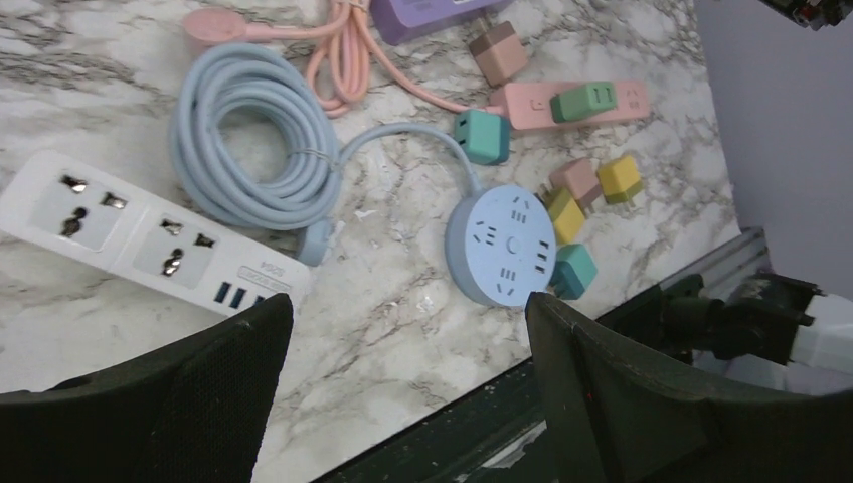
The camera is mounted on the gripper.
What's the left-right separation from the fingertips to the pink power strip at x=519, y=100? right 0.093 m
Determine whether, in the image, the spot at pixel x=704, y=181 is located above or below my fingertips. above
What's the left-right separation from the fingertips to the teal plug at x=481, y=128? right 0.054 m
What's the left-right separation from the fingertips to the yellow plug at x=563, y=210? right 0.141 m
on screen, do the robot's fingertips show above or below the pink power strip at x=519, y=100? below
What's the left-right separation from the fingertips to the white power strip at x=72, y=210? left 0.178 m
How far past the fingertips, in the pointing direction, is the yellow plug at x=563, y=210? 0.220 m
